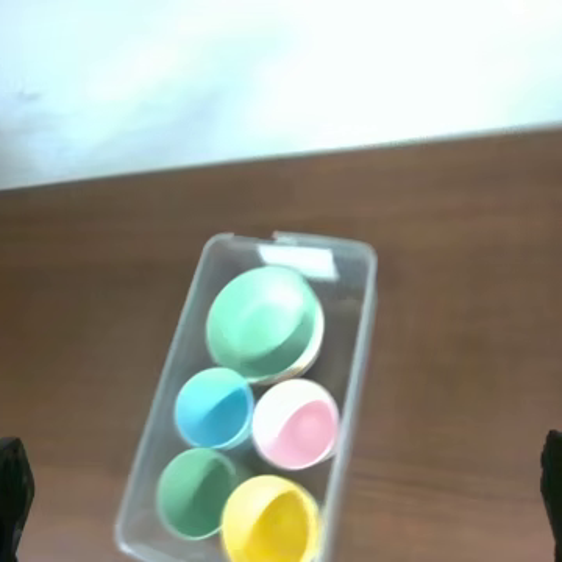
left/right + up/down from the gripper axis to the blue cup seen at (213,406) 6.1 cm left, 24.7 cm down
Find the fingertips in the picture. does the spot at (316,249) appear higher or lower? higher
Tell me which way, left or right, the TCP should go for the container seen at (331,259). right
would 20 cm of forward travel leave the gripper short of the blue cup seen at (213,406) yep
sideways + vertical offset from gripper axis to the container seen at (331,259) 5.7 cm right, 12.7 cm down
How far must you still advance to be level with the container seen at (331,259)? approx. 41.2 cm
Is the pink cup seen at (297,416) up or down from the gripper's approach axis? down
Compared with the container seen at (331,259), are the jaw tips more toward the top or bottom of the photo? bottom
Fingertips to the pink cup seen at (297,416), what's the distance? approx. 36.1 cm
